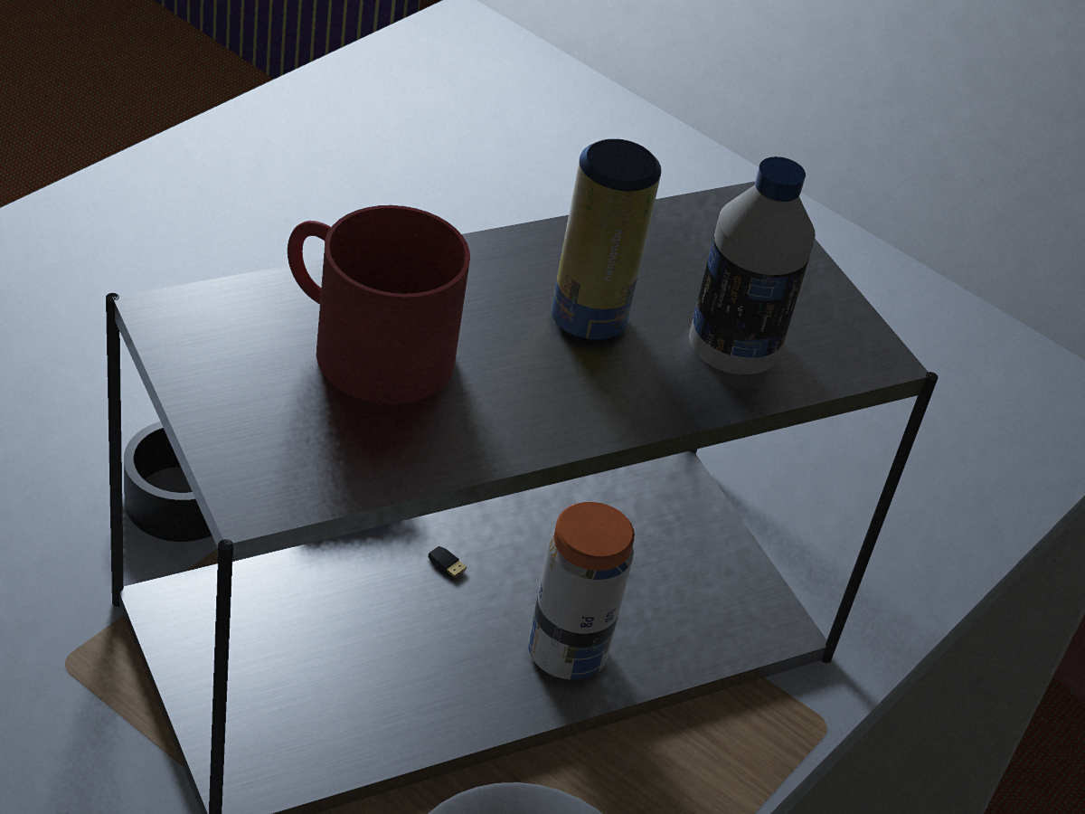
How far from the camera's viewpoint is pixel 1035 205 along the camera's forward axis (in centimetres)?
179.7

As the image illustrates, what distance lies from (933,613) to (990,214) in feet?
1.501

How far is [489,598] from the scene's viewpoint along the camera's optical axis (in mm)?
1491

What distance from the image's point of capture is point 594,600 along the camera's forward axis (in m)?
1.374

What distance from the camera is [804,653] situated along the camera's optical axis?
1.495 metres

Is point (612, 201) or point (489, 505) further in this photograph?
point (489, 505)

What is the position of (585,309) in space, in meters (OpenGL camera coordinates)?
(0.028, 0.064, -1.264)

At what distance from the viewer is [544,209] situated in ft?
6.220

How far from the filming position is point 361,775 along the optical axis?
1353 mm

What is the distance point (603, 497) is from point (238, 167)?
1.800 ft

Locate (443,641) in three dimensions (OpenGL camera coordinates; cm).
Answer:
(-7.5, -17.9, -145.3)

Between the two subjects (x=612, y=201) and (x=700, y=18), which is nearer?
(x=612, y=201)

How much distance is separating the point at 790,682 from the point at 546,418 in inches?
15.34

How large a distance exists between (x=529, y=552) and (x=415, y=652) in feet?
0.469

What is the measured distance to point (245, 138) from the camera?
1912 millimetres

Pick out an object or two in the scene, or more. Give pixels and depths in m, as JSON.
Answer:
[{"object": "mug", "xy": [382, 326], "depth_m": 1.170}, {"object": "bottle", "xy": [754, 272], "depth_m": 1.224}]

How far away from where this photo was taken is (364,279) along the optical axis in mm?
1251

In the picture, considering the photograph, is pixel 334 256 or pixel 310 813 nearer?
pixel 334 256
